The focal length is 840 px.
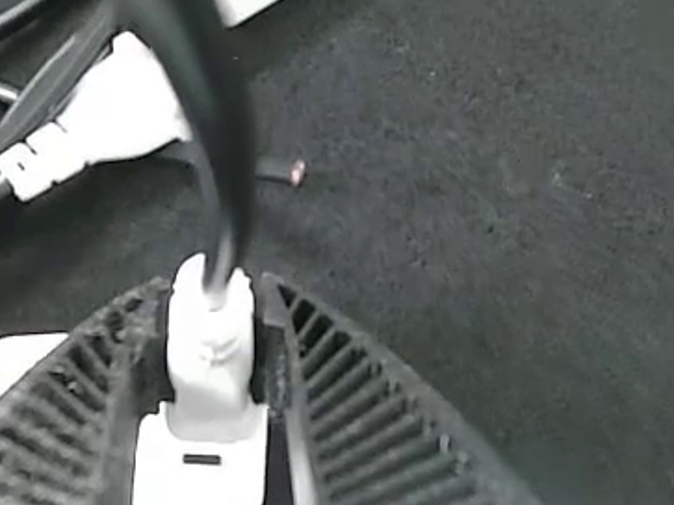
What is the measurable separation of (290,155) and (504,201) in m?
0.045

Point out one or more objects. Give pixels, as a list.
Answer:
- plug (195,452)

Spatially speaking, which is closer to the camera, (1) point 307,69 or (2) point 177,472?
(2) point 177,472

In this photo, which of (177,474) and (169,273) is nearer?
(177,474)

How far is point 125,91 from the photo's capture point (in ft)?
0.516

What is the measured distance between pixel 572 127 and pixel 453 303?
46mm

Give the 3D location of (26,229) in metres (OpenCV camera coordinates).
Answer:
(-0.063, -0.005, 0.166)

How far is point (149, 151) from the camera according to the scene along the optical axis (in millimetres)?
164

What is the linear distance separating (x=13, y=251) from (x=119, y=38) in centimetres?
4.8

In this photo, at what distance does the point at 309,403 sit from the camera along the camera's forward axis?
0.343 ft

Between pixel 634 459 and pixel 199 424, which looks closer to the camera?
pixel 199 424

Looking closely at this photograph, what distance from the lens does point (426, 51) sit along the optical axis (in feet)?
0.597

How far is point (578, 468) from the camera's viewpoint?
0.162m

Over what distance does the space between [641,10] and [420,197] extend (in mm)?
66

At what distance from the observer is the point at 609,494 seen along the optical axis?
0.528 ft

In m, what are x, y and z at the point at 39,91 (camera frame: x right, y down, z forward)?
(-0.057, -0.031, 0.156)

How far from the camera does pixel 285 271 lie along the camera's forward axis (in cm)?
16.8

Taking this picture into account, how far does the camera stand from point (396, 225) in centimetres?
17.2
